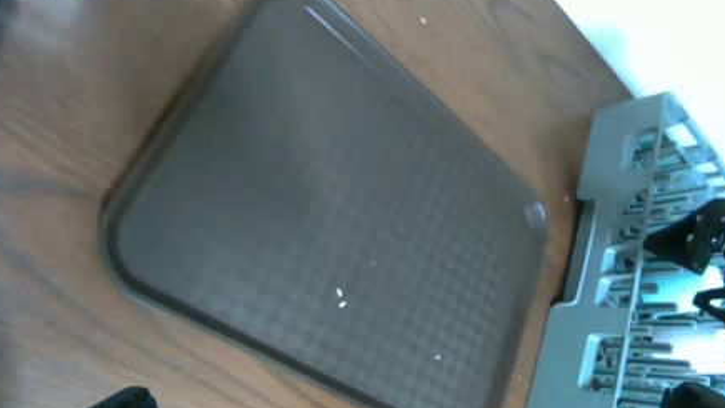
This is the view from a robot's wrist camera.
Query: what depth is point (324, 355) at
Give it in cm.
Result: about 44.6cm
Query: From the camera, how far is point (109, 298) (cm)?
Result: about 36.5cm
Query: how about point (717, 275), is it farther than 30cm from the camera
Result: yep
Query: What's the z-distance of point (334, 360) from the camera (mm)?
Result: about 450mm
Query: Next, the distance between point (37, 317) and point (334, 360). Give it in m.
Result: about 0.214m
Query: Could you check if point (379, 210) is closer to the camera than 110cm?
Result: yep
